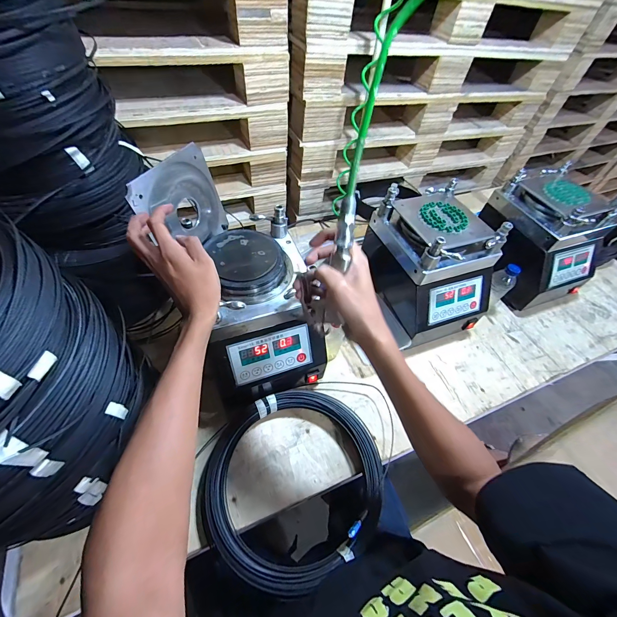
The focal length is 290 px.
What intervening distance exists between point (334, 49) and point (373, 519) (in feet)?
3.635

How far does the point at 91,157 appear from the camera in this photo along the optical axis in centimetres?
50.6

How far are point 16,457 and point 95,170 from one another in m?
0.474

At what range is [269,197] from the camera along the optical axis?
1034 mm

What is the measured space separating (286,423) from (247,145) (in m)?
0.796

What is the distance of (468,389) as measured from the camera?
70.8 cm

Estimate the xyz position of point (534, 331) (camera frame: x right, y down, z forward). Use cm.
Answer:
(65.1, 6.7, 83.2)

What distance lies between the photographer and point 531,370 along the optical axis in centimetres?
75.8

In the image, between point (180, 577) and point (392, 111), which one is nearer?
point (180, 577)

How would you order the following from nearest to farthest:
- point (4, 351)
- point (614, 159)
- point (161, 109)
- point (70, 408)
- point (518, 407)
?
point (4, 351) → point (70, 408) → point (161, 109) → point (518, 407) → point (614, 159)

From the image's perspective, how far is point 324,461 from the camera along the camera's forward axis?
0.576 metres

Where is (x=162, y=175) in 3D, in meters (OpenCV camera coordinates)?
(-0.221, -0.202, 0.437)

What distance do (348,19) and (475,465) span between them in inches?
40.00

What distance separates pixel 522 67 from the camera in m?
1.095

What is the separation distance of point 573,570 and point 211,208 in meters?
0.649

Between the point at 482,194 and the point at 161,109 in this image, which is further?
the point at 482,194

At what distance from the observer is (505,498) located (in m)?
0.294

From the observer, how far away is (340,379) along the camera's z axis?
0.677 meters

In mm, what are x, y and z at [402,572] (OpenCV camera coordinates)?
(105, 294, 322)

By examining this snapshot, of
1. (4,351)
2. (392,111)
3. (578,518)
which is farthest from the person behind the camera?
(392,111)

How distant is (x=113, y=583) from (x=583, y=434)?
112.3cm

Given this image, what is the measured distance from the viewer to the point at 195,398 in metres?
0.338

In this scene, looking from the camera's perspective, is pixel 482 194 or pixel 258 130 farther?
pixel 482 194
